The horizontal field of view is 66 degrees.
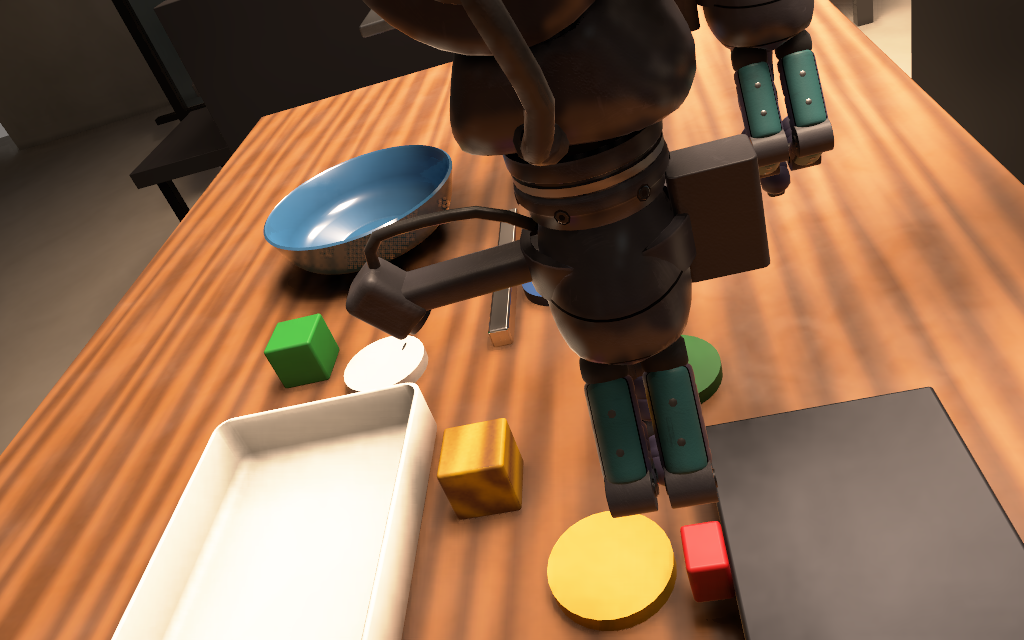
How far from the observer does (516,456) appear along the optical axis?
40.3 cm

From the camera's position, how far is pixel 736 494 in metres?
0.325

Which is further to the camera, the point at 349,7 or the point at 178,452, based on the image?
the point at 349,7

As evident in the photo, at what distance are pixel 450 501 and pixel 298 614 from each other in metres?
0.089

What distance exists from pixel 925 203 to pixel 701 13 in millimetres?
498

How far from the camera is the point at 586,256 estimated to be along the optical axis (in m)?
0.181

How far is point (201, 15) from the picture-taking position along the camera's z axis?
1287 millimetres

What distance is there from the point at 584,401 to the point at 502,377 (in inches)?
2.42

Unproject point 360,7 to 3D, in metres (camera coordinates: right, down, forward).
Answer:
(-0.244, -0.503, 1.268)

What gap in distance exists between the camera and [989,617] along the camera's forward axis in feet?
0.843

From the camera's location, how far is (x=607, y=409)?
0.642 feet

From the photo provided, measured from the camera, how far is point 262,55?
4.335 feet

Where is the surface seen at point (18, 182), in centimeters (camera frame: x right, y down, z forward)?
(-266.6, -74.3, 425.6)

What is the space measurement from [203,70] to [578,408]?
3.819ft

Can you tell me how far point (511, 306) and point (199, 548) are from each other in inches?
9.21

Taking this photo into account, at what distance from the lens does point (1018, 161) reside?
0.951 meters

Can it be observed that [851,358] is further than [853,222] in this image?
No

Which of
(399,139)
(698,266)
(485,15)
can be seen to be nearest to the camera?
(485,15)

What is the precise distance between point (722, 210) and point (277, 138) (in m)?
0.907

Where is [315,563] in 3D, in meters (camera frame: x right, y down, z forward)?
(-0.100, 0.124, 0.400)

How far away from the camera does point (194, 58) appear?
1329mm

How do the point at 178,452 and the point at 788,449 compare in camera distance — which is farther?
the point at 178,452

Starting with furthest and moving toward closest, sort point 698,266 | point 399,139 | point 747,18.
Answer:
1. point 399,139
2. point 747,18
3. point 698,266
